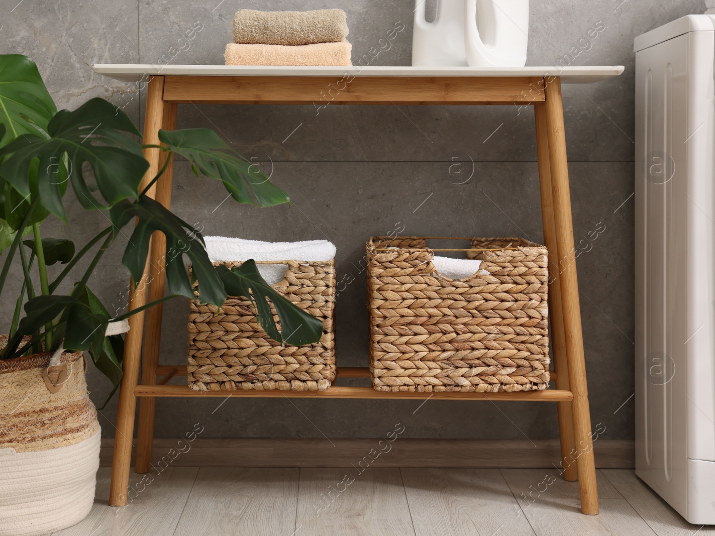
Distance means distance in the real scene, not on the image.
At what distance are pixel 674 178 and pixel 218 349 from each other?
0.96 m

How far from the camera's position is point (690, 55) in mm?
1135

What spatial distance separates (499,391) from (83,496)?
32.1 inches

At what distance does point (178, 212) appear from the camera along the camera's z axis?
1.44 meters

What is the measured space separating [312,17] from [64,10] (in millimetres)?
621

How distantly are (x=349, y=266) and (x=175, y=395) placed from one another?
0.50 meters

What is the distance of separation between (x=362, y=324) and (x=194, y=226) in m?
0.46

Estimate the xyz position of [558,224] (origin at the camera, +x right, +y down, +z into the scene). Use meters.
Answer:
(0.40, -0.09, 1.19)

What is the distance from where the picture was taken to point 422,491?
4.29ft

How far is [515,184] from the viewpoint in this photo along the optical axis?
56.5 inches

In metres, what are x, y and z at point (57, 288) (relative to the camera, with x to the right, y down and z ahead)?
(-0.72, 0.05, 1.44)

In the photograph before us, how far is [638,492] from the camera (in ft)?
4.31

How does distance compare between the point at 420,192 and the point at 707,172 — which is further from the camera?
the point at 420,192

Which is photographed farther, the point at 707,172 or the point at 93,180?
the point at 93,180

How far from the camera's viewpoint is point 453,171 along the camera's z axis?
1.44m

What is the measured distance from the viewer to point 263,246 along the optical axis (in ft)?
3.92

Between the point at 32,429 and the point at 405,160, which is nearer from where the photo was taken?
the point at 32,429

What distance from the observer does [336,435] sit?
57.5 inches

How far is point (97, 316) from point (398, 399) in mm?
737

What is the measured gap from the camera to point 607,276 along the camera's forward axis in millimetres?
1442

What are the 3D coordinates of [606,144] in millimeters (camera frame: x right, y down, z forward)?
(590, -291, 1426)
